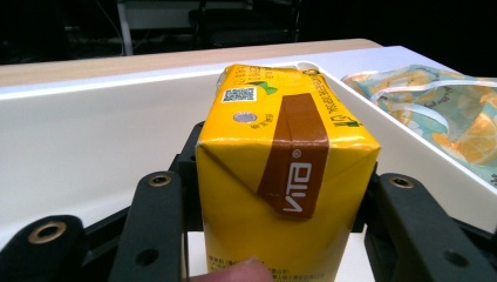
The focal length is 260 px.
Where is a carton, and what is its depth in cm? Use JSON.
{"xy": [281, 176], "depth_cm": 6.4}
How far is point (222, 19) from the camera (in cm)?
119.4
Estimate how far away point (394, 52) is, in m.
0.487
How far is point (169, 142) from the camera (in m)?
0.165
